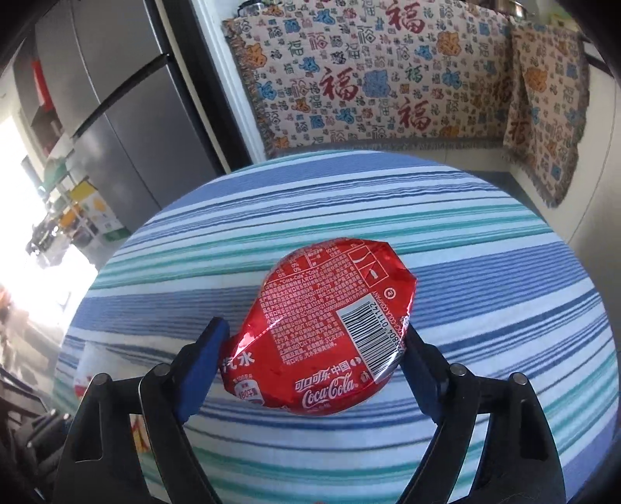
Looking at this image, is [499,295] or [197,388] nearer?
[197,388]

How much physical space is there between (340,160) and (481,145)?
77.3 centimetres

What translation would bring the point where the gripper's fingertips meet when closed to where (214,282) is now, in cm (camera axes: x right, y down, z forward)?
(-9.2, -1.1, 9.2)

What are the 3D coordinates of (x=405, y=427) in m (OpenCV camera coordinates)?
(0.060, 0.105, 0.112)

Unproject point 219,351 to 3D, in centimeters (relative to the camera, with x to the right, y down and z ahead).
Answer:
(-4.0, 4.2, 9.6)

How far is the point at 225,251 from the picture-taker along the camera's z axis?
0.24m

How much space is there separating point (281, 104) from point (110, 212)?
1291 mm

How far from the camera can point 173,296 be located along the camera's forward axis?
22.1 cm

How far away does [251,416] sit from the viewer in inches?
5.33

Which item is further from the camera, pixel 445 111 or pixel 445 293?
pixel 445 111

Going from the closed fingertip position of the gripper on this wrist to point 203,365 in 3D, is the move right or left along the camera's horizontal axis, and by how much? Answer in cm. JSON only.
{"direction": "left", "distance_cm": 4.3}

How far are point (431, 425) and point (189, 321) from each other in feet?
0.69

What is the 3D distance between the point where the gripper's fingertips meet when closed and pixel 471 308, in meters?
0.12

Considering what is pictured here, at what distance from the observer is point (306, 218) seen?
25.0cm

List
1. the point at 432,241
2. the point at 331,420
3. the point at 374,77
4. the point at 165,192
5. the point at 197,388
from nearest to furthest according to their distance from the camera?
the point at 197,388, the point at 331,420, the point at 432,241, the point at 374,77, the point at 165,192

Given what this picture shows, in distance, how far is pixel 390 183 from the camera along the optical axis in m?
0.26

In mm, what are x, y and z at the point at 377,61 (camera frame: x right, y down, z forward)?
(210, -596, 527)

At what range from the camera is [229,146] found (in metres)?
0.77

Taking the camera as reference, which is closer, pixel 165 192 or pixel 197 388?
pixel 197 388

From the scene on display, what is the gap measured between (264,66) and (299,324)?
0.81 m

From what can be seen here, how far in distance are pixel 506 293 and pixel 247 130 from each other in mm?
836

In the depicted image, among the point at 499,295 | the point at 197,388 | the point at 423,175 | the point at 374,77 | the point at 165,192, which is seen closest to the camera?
the point at 197,388

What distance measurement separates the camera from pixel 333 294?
107 mm

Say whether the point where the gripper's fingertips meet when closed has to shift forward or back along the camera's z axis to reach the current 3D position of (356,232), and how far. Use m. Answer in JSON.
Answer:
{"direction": "forward", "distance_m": 0.093}

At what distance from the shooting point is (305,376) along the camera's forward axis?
87 mm

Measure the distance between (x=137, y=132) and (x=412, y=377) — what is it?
1.15 m

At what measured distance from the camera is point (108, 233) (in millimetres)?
1325
